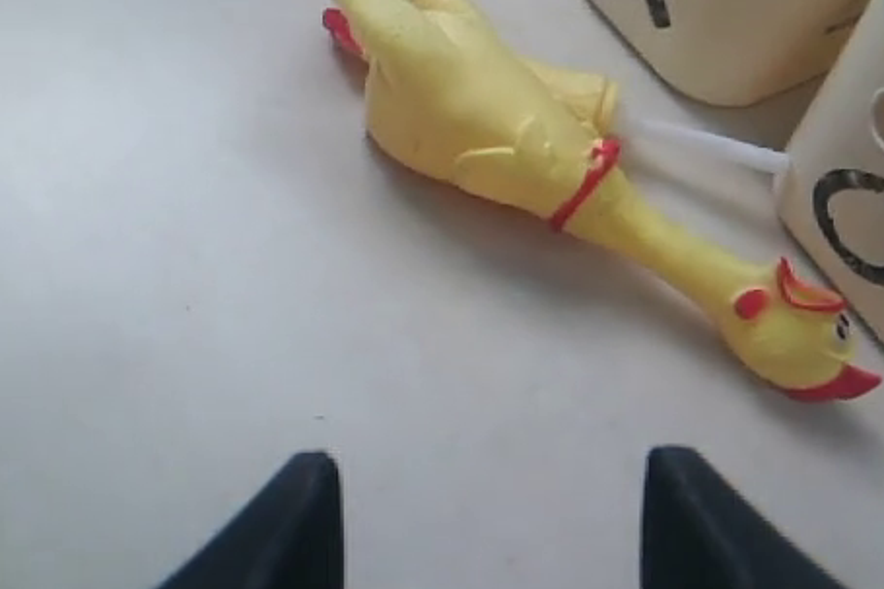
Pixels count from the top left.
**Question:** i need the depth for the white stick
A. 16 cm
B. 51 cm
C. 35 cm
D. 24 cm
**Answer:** B

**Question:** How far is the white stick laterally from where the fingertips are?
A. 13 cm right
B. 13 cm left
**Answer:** A

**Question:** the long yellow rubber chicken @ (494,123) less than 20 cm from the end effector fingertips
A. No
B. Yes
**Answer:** A

